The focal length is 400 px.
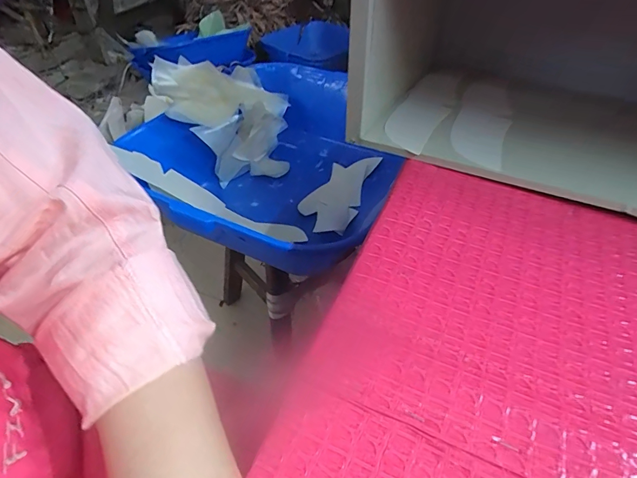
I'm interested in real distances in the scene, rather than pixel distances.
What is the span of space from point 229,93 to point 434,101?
55.3 centimetres

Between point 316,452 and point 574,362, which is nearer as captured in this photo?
point 316,452

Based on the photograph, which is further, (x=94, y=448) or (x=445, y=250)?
(x=445, y=250)

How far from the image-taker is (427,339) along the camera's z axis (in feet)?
0.95

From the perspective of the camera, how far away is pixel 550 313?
311 mm

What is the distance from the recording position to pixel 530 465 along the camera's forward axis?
9.06 inches

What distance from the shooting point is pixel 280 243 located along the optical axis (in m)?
0.56

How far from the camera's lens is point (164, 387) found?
0.611ft

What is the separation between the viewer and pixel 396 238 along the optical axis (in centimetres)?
36.9

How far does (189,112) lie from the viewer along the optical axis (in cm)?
86.8

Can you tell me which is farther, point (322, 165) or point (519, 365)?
point (322, 165)

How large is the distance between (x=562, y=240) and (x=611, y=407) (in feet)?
0.55

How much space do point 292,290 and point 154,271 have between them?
825 mm

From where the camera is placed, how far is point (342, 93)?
3.729 ft

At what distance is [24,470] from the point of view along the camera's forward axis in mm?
208

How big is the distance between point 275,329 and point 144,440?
87.6cm

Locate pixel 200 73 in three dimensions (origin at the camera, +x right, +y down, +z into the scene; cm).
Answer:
(-28.5, -40.1, 96.4)

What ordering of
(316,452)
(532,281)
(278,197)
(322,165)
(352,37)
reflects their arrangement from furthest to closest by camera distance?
(322,165), (278,197), (352,37), (532,281), (316,452)

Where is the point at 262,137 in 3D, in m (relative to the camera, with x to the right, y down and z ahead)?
(-0.144, -0.264, 1.031)

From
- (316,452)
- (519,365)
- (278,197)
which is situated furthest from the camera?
(278,197)

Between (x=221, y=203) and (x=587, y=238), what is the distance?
70.0 centimetres

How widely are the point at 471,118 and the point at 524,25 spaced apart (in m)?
0.22

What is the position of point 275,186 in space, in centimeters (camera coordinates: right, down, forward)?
(-10.6, -13.1, 98.6)
